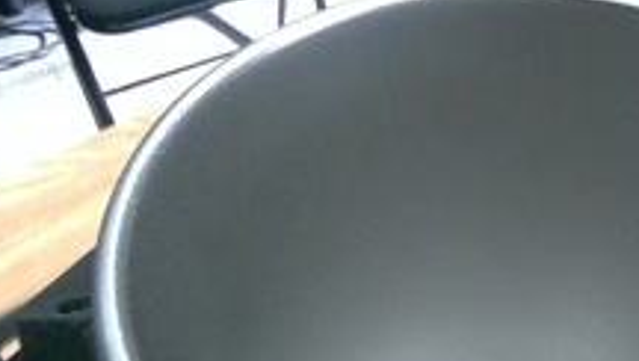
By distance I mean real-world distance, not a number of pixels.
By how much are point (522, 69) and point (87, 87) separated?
1.112m

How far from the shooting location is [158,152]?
0.072 m

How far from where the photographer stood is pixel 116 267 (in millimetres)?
64

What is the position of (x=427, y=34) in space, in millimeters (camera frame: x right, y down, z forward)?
(15, -20, 85)

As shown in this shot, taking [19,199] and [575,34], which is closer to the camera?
[575,34]

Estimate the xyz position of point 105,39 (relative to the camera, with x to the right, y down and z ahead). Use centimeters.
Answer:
(-57.5, -38.4, 190.5)

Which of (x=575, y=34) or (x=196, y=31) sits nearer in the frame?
(x=575, y=34)

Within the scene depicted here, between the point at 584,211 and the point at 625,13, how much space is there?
0.032 metres

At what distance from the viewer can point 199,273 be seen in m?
0.078

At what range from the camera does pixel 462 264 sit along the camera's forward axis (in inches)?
4.24

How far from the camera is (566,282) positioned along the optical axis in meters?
0.102

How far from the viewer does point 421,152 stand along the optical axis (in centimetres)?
9.5

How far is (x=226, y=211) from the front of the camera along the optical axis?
82mm

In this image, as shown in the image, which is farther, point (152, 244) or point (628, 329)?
point (628, 329)

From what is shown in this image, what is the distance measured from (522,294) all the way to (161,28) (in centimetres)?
193.3

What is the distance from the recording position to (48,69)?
180.8 cm
